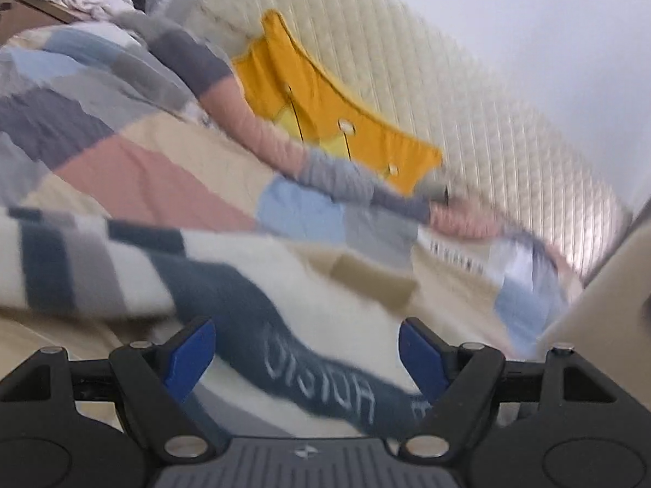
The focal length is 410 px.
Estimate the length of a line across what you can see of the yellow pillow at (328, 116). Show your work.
Physical span ≈ 57.7 cm
Edges: (249, 47), (412, 188)
Span in pixels = √((412 − 249)² + (188 − 47)²) = 216 px
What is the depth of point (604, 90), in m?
1.233
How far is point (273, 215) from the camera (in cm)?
63.7
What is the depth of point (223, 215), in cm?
54.2
